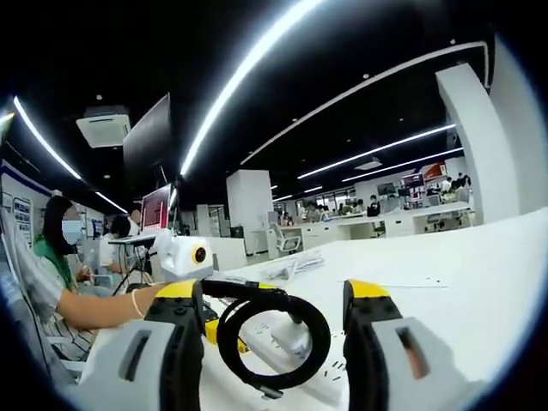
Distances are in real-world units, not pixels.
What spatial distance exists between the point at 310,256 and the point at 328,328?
0.503 meters

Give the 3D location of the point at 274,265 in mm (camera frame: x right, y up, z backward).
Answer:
(2, -204, -591)

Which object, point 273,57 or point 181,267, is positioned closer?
point 181,267

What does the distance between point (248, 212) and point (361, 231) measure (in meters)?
2.809

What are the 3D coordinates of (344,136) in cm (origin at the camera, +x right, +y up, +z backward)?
(174.7, 169.2, -399.4)

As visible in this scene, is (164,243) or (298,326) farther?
(164,243)

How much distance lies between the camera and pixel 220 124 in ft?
10.239

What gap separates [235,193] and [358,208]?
3236mm

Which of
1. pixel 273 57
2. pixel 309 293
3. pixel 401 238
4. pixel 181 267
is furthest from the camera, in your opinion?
pixel 273 57

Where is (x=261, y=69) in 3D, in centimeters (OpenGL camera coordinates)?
(-16.5, 183.4, -191.9)

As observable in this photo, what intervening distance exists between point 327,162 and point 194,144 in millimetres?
3580

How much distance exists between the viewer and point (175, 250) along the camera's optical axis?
0.726 ft

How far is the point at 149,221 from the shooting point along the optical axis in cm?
85.5

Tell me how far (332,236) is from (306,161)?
311.3cm

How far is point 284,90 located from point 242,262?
2.585m

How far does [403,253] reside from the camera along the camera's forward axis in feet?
1.642

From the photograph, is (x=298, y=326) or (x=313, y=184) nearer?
(x=298, y=326)

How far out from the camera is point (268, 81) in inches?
85.29

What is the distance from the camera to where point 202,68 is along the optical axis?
5.411 feet

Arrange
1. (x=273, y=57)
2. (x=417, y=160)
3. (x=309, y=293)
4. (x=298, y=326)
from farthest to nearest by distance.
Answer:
(x=417, y=160), (x=273, y=57), (x=309, y=293), (x=298, y=326)

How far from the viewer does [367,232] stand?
283.4 cm

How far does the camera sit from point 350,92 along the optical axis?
230.9cm

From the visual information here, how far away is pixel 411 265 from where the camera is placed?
37.8 centimetres
